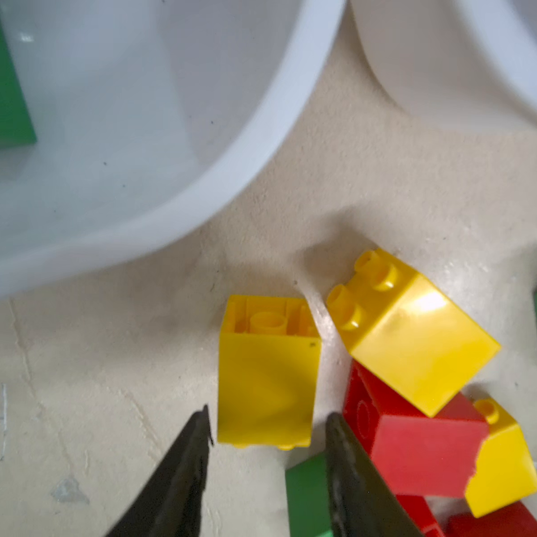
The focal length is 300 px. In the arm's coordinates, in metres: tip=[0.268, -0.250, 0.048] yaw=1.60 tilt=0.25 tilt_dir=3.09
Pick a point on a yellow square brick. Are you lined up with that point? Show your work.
Yellow square brick: pixel (270, 372)
Spot straight below the gripper: (266, 418)
Offset right in the image ≈ 0.001 m
Offset up in the image ≈ 0.016 m
Image right, in the arm's axes = (cos(yaw), sin(yaw)) = (cos(1.60), sin(1.60)) = (-0.029, 1.000)
Image up, in the arm's axes = (-sin(yaw), cos(yaw)) = (-1.000, -0.029)
Move = offset right * image right + offset up * image up = 0.001 * (-0.029, 1.000) + 0.016 * (-1.000, -0.029) = (-0.016, 0.001) m
Target = tip + move = (0.268, -0.250) + (-0.016, 0.001) = (0.252, -0.249) m
Distance to move = sqrt((-0.016)^2 + 0.001^2) = 0.016 m
Lined up (within 0.02 m)? 0.016 < 0.02, so yes
